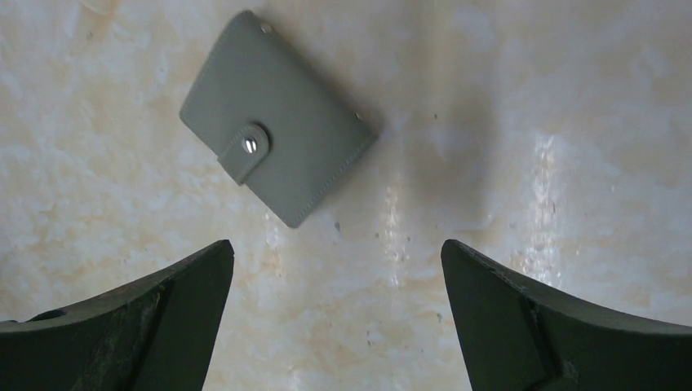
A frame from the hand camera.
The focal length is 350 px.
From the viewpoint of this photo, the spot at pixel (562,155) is 18 cm away.
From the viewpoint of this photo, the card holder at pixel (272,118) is 20 cm away.
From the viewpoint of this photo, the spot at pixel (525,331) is 8 cm away.
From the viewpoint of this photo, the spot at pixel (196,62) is 23 cm away.
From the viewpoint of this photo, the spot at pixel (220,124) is 21 cm away.
